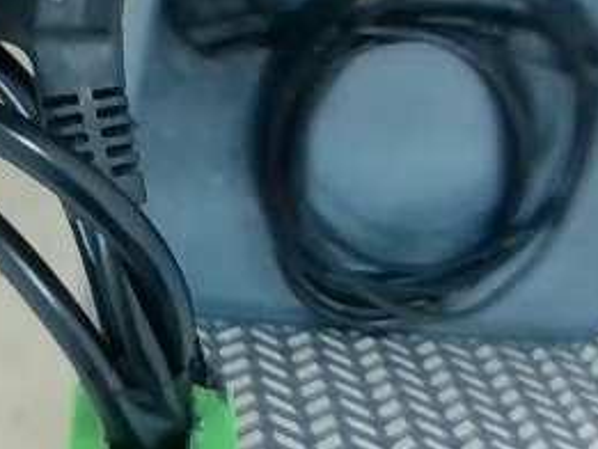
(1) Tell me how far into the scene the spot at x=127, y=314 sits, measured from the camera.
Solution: I'd say 128 millimetres.
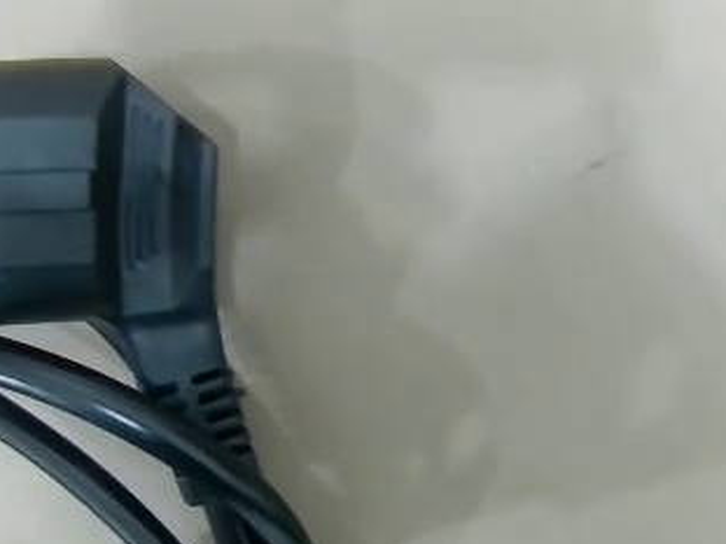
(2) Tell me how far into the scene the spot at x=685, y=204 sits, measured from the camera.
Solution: I'd say 118 millimetres.
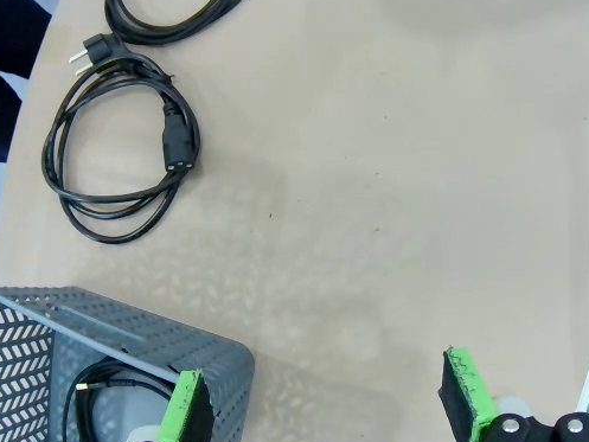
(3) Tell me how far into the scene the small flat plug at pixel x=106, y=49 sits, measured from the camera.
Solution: I'd say 349 millimetres.
